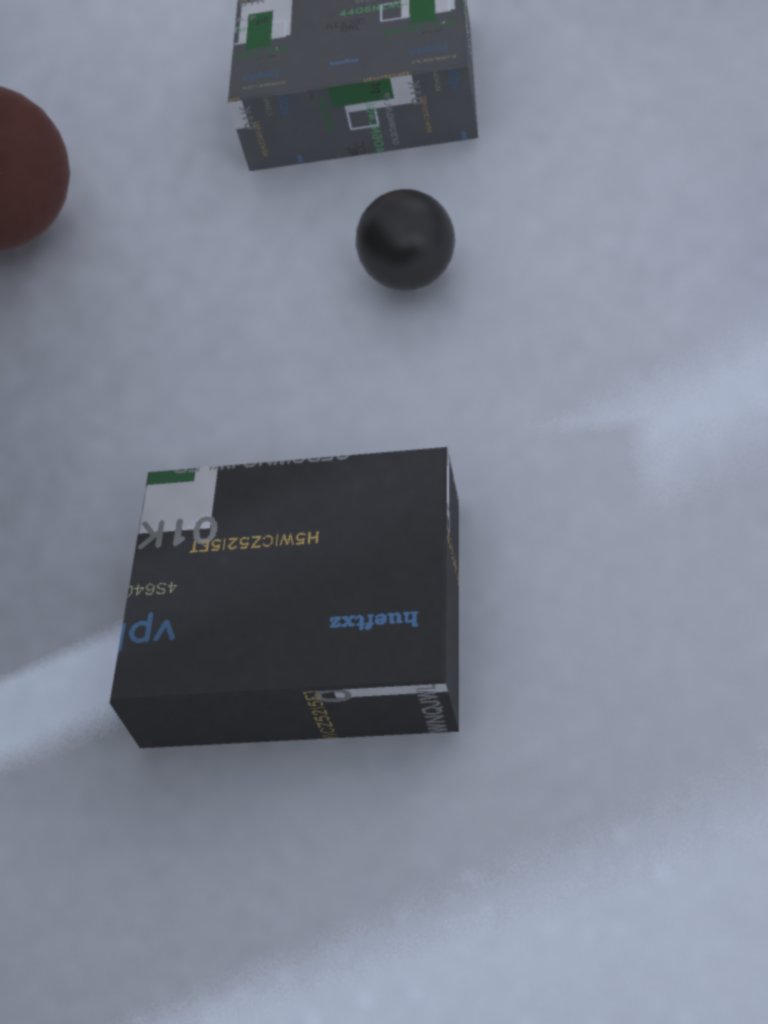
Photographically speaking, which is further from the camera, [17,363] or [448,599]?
[17,363]

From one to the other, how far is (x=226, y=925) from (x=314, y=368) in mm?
179

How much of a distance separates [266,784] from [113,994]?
0.062 metres

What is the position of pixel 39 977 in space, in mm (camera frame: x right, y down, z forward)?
(-83, 112, 337)

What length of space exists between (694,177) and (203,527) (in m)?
0.208

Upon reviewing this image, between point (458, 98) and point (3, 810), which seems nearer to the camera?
point (3, 810)

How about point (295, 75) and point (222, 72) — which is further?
point (222, 72)

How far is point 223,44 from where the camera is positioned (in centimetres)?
55.4

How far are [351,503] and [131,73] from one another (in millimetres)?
265

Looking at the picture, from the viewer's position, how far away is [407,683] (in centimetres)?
33.7

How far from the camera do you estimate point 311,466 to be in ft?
1.254

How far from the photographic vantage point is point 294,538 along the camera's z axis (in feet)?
1.210

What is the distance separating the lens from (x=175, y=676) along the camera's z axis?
0.349 m

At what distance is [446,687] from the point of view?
1.107 feet

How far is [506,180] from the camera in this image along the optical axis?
47.7 cm

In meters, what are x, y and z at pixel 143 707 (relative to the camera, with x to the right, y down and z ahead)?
(-0.060, 0.049, 0.350)

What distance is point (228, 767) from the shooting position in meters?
0.362

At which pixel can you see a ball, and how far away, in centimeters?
(405, 239), 42.9 centimeters
